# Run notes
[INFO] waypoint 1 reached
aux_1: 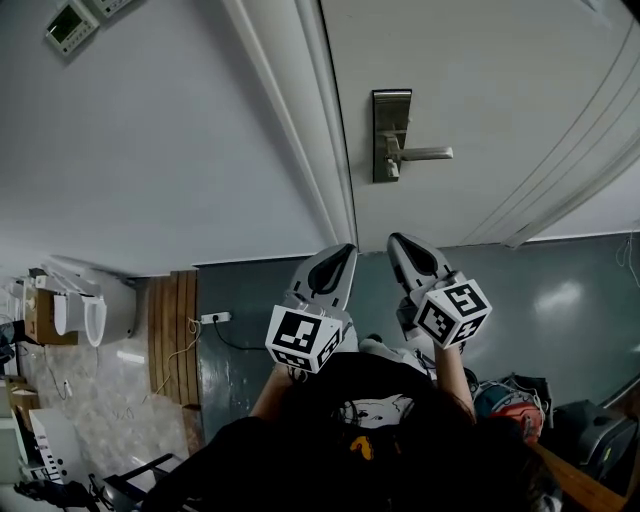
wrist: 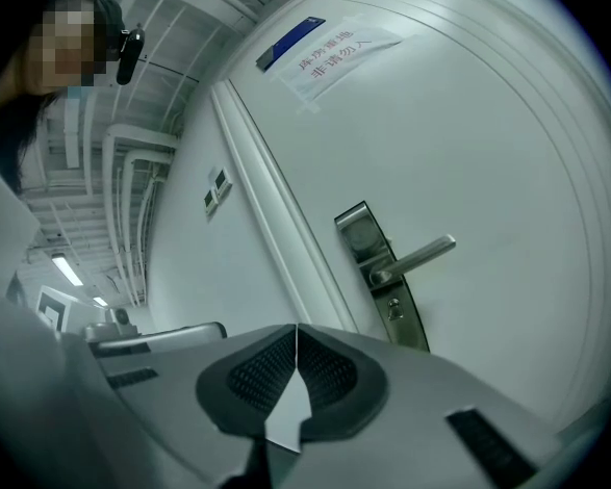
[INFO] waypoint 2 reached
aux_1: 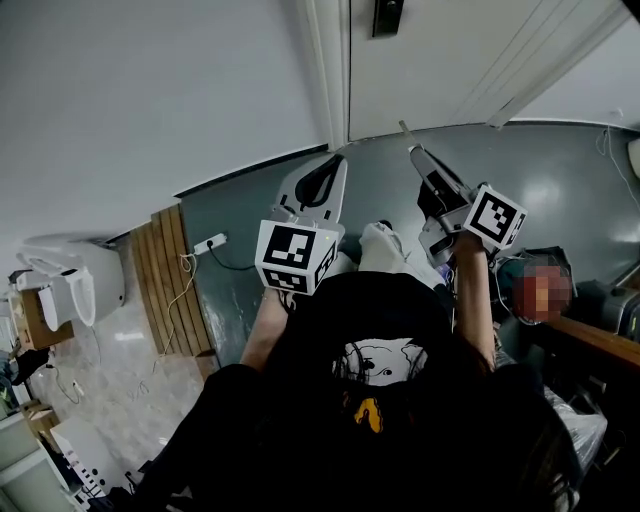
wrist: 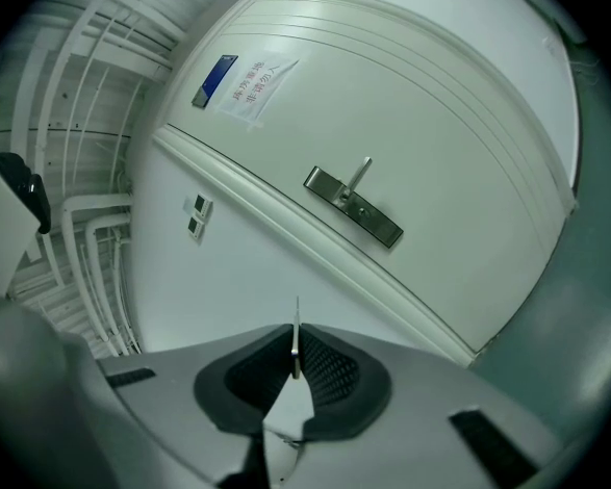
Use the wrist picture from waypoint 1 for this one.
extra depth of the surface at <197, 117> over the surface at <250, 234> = 194 mm
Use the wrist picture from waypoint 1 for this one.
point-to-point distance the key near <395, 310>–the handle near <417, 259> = 125 mm
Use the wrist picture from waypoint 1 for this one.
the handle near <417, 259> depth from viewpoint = 192 mm
